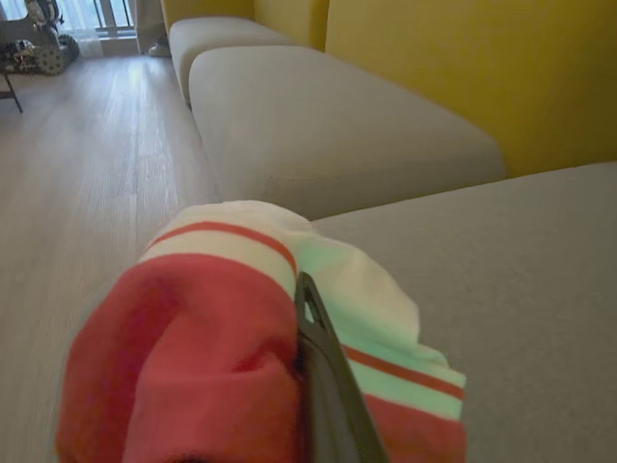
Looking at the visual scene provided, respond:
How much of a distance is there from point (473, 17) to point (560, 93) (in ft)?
0.85

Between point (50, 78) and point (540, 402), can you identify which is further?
point (50, 78)

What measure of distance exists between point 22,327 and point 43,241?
0.981 ft

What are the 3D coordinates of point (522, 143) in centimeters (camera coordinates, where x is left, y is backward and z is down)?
(-41.9, -65.4, -17.2)

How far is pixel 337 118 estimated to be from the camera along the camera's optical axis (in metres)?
0.67

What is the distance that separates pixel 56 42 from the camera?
2137 millimetres

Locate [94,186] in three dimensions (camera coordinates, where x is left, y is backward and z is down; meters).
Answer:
(0.748, -1.054, -0.156)

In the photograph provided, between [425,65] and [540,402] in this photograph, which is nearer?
[540,402]

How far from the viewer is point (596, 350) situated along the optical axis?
0.860ft

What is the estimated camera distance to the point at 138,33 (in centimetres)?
239.4

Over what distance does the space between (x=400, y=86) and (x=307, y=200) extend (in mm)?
603

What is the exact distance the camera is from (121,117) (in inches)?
60.41

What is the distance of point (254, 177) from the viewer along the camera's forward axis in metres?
0.55

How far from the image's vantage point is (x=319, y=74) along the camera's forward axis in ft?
3.04

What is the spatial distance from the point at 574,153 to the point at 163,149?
1.30 meters

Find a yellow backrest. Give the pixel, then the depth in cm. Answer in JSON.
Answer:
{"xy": [484, 77], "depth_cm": 70.2}

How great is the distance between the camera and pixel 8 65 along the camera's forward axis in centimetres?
209.1

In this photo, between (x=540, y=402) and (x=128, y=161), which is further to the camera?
(x=128, y=161)
